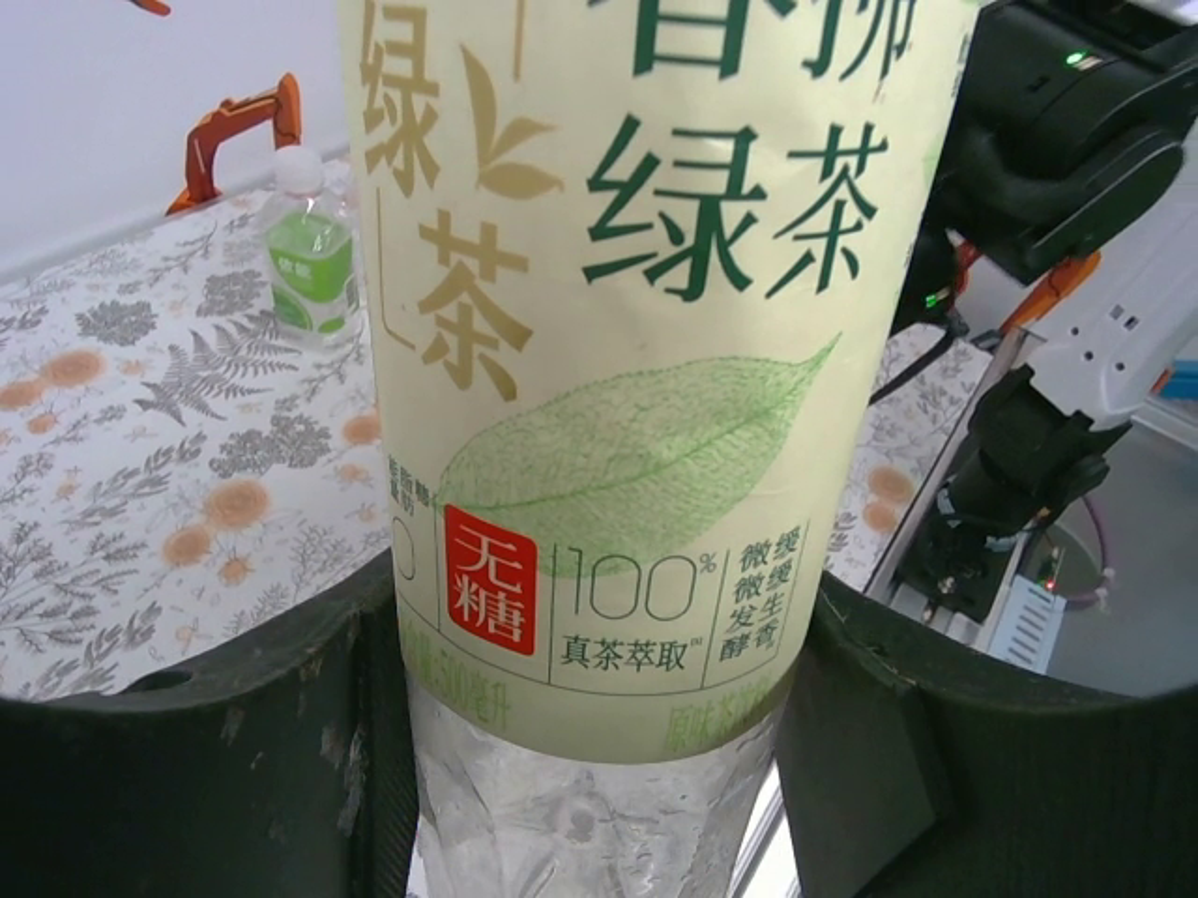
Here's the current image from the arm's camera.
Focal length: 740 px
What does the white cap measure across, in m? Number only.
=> 0.031
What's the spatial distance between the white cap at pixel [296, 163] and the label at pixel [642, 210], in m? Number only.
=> 0.536
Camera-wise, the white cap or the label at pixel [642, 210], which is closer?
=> label
